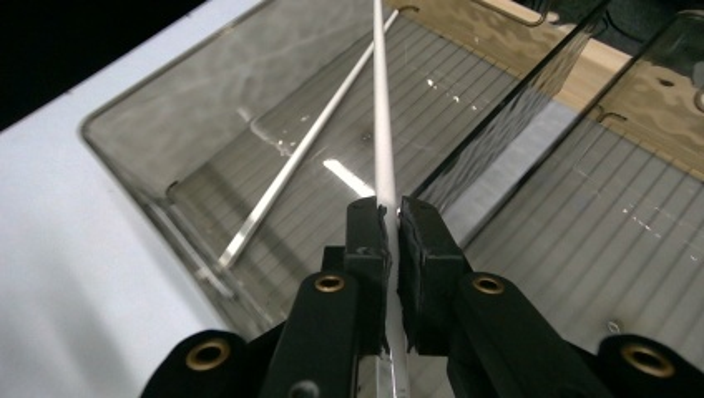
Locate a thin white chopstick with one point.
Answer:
[382,125]

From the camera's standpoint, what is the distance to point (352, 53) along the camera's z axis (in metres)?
0.290

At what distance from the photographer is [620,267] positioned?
0.649 ft

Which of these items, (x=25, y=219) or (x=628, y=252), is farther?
(x=25, y=219)

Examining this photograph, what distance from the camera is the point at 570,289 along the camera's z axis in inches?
7.72

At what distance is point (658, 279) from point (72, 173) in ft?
1.283

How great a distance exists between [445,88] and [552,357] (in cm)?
24.2

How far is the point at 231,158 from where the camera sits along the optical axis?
259 mm

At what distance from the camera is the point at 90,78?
0.316 meters

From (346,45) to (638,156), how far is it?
0.219 metres

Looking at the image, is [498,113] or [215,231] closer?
[498,113]

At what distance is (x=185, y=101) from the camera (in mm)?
220

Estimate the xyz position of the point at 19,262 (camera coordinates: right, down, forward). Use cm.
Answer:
(-22.6, 4.4, 24.3)

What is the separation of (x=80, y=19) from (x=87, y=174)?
16.2 centimetres

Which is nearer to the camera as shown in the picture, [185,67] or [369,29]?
[185,67]

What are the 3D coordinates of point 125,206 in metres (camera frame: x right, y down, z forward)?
(-0.160, 0.005, 0.253)

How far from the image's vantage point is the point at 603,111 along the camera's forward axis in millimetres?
238

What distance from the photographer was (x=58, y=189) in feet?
0.876
